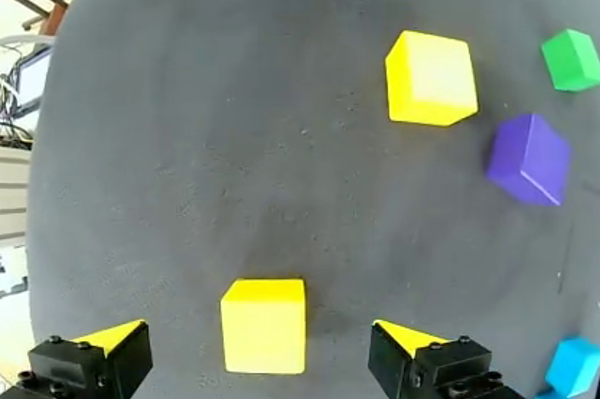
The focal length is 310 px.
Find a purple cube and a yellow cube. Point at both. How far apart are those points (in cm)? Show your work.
Purple cube: at (530, 159), depth ≈ 8.6 cm
Yellow cube: at (263, 326), depth ≈ 9.9 cm
Offset in the image plane ≈ 12.0 cm
Depth offset = 9.9 − 8.6 = 1.3 cm
Distance = √(offset in the image plane² + depth offset²) = √(12.0² + 1.3²) = 12.1 cm
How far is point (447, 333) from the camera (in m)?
0.123
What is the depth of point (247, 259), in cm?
13.0
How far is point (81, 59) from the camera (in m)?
0.133
